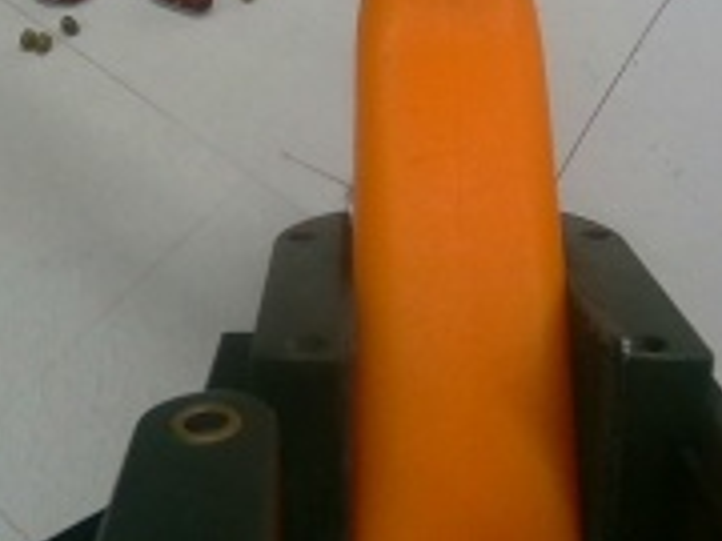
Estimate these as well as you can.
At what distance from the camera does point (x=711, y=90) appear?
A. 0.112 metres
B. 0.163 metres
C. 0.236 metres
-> C.
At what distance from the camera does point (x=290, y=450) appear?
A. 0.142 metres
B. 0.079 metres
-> B.
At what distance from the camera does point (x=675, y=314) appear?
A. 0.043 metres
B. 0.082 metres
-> B.
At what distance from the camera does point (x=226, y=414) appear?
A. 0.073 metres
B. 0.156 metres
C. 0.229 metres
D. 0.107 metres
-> A.
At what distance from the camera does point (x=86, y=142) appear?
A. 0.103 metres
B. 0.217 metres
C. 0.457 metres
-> B.
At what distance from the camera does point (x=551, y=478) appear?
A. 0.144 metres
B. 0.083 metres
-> B.
